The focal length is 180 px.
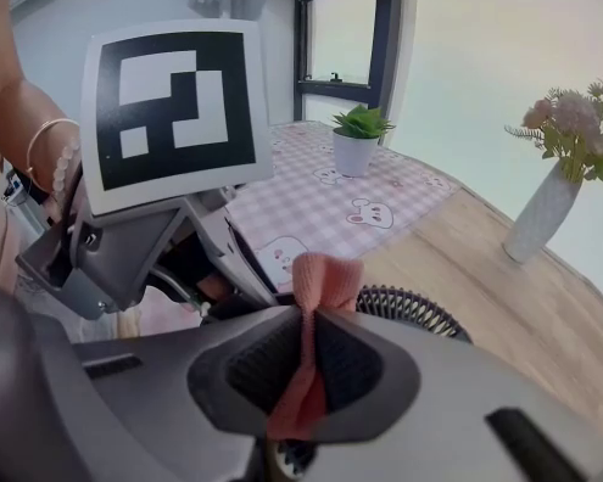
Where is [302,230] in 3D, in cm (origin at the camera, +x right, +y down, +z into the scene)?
(0.2, -1.6, 29.4)

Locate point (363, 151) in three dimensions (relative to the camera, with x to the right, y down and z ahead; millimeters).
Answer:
(134, -191, 352)

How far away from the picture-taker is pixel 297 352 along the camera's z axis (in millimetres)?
107

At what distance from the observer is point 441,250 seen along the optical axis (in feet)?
0.840

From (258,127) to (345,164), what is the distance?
381 mm

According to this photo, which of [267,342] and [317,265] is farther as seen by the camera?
[317,265]

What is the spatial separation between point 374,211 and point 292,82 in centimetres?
165.7

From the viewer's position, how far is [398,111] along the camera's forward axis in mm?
803

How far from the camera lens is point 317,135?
25.19 inches

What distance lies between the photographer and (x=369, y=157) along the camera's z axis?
1.236ft

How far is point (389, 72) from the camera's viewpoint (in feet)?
2.148

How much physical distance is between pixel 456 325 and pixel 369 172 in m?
0.405

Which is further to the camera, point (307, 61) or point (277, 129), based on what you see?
point (307, 61)

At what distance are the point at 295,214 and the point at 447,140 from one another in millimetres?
908

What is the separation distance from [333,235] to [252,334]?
226mm

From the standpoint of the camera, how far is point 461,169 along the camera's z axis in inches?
26.40

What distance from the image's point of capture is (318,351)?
105mm

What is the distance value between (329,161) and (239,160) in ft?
1.538

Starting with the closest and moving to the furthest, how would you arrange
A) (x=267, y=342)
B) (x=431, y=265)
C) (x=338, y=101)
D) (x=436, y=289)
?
(x=267, y=342) → (x=436, y=289) → (x=431, y=265) → (x=338, y=101)

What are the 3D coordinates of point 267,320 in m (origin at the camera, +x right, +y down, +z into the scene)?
(-0.017, 0.040, 0.089)

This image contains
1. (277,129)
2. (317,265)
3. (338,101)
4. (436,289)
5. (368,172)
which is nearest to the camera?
(317,265)

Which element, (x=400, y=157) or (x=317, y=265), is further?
(x=400, y=157)

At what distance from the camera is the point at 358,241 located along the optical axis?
0.275m
